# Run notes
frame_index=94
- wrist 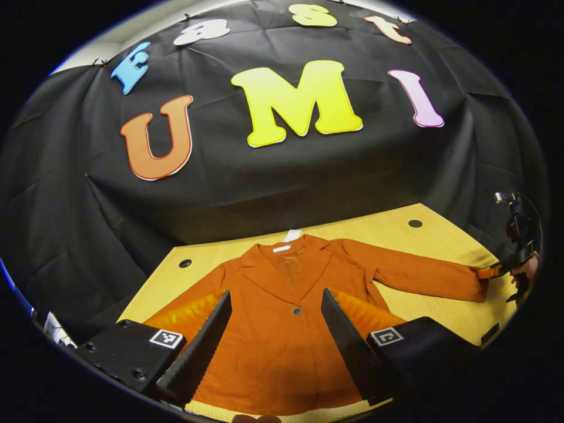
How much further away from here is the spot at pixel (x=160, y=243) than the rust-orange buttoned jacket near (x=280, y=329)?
About 407 mm.

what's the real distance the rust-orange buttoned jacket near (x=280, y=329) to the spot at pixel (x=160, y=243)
About 673 mm.

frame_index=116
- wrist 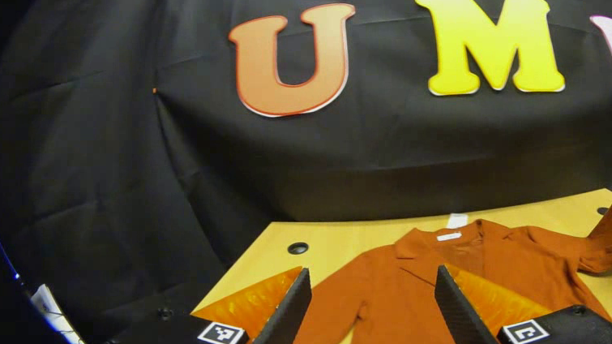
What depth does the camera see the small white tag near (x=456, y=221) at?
About 543 mm.

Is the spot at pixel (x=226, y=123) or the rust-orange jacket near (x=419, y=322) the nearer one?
The rust-orange jacket near (x=419, y=322).

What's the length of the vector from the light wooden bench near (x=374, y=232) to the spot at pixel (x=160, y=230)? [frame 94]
About 797 mm.

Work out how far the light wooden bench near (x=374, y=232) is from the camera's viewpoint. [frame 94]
About 538 mm.

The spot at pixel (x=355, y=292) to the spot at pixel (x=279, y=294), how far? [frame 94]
About 163 mm.

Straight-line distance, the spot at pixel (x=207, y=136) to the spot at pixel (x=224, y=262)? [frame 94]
About 446 mm.

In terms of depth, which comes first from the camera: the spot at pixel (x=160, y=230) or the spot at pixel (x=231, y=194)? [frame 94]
The spot at pixel (x=231, y=194).

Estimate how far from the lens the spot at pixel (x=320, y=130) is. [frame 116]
About 567 mm.

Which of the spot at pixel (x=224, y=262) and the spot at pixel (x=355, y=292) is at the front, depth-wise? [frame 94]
The spot at pixel (x=355, y=292).

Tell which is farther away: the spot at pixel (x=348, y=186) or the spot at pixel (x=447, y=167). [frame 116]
The spot at pixel (x=348, y=186).

